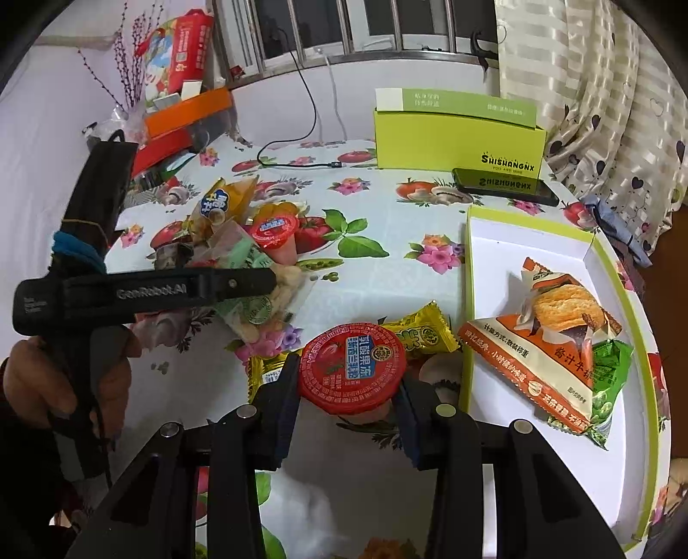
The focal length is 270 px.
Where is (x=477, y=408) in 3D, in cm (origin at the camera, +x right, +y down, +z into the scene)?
(7.9, 6.9, 13.2)

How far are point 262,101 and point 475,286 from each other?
827 mm

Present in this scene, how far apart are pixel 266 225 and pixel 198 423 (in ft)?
0.566

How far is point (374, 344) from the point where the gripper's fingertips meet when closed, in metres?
0.025

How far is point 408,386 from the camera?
3.65 inches

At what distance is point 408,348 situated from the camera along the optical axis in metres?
0.152

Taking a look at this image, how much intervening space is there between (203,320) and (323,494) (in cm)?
17.1

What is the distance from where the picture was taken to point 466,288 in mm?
195

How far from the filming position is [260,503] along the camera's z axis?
0.361 feet

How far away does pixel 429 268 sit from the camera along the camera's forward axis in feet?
0.715

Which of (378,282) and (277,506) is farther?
(378,282)

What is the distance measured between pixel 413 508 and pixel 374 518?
0.071 ft

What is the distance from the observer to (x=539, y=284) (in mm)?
125

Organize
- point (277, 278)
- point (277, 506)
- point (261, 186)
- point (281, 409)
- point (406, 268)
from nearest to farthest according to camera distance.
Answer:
point (281, 409), point (277, 506), point (277, 278), point (406, 268), point (261, 186)

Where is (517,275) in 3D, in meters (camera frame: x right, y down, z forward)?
(0.153, -0.014, 0.195)

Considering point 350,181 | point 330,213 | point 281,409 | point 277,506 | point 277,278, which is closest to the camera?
point 281,409

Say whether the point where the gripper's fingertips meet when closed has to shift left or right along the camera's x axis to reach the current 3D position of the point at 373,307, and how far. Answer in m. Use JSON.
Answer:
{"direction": "right", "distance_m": 0.021}

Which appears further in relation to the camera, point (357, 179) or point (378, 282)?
point (357, 179)

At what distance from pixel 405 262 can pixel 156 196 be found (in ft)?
1.601

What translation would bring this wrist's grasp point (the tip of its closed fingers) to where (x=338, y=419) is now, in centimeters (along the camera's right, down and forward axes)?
(-0.4, 3.9, 1.5)

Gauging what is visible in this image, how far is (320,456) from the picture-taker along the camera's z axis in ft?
0.426

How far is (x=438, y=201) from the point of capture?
29.3 cm

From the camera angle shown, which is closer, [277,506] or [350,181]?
[277,506]

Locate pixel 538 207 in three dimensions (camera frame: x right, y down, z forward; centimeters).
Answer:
(26.5, -11.5, 27.5)

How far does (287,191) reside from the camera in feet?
1.182

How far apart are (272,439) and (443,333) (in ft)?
0.377

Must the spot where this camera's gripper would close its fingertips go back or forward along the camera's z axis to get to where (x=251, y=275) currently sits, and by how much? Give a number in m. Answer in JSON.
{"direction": "forward", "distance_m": 0.034}
